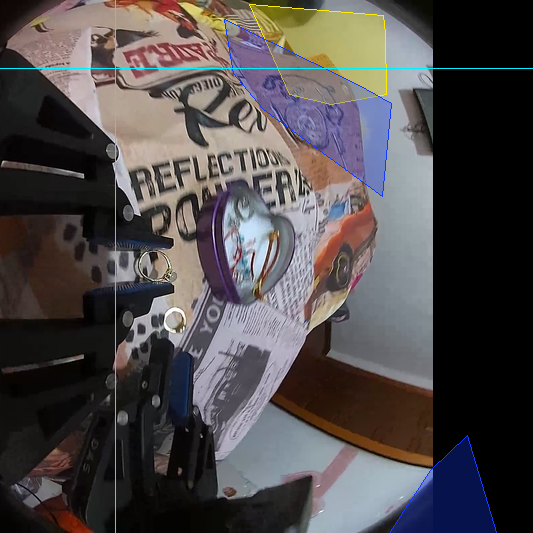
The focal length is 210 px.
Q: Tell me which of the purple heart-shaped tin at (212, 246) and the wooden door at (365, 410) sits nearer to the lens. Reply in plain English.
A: The purple heart-shaped tin.
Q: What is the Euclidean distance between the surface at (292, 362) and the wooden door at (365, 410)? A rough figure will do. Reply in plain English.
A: Close to 175 centimeters.
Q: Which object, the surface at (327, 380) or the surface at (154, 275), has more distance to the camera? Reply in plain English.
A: Probably the surface at (327, 380).
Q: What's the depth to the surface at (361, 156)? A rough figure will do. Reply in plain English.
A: Somewhere near 51 centimeters.
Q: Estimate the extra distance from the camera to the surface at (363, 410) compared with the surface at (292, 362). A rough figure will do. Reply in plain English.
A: 77 centimeters farther.
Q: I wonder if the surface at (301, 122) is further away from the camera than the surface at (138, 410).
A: Yes.
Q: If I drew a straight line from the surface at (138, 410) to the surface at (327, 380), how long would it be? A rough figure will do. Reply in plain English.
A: About 209 centimeters apart.
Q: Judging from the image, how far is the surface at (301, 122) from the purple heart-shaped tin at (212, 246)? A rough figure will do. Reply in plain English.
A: 41 centimeters
